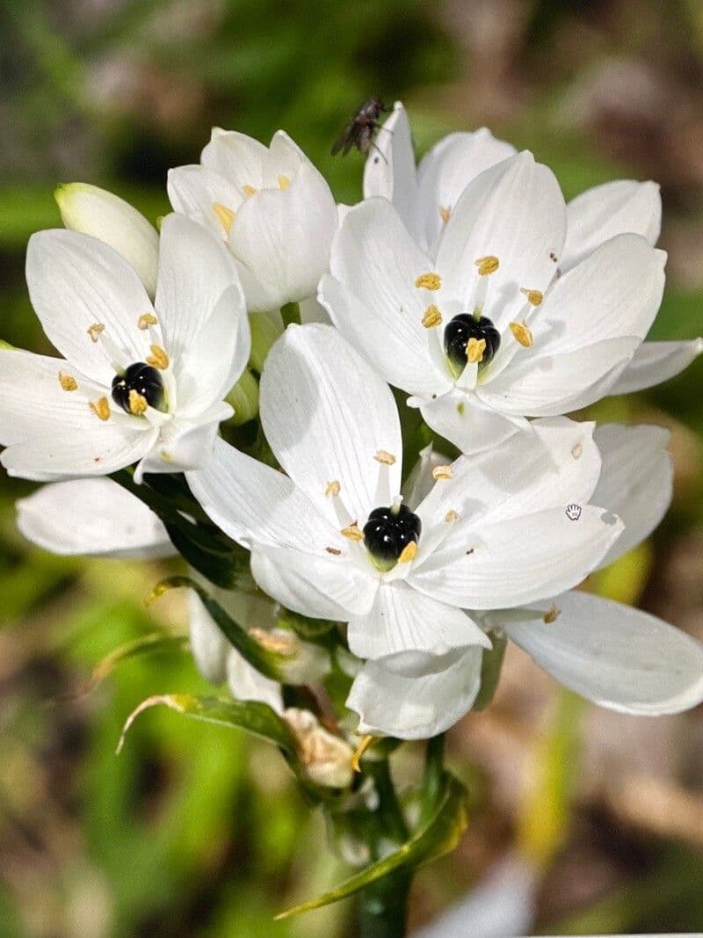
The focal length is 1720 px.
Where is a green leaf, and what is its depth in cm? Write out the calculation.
Position in the image: (411, 850)
Endpoints: (277, 918), (466, 807)
Apparent size = sqrt((466 - 277)**2 + (918 - 807)**2) = 219 px
Physical size ~ 2.1 cm
Distance from the camera = focal length * physical size / apparent size = 1720 * 2.1 / 219 = 16.5 cm
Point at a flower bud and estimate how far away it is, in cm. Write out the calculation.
Position in the image: (112, 226)
Endpoints: (59, 185), (157, 265)
Apparent size = sqrt((157 - 59)**2 + (265 - 185)**2) = 127 px
Physical size ~ 1.2 cm
Distance from the camera = focal length * physical size / apparent size = 1720 * 1.2 / 127 = 16.3 cm
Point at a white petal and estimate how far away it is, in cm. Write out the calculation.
Position in the image: (520, 559)
Endpoints: (413, 585), (621, 529)
Apparent size = sqrt((621 - 413)**2 + (585 - 529)**2) = 215 px
Physical size ~ 2.0 cm
Distance from the camera = focal length * physical size / apparent size = 1720 * 2.0 / 215 = 16.0 cm
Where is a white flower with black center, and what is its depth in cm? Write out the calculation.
Position in the image: (371, 523)
Endpoints: (213, 452), (585, 572)
Apparent size = sqrt((585 - 213)**2 + (572 - 452)**2) = 391 px
Physical size ~ 3.6 cm
Distance from the camera = focal length * physical size / apparent size = 1720 * 3.6 / 391 = 15.8 cm
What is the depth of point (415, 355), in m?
0.167
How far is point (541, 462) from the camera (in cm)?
15.8
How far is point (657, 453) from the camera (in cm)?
17.4
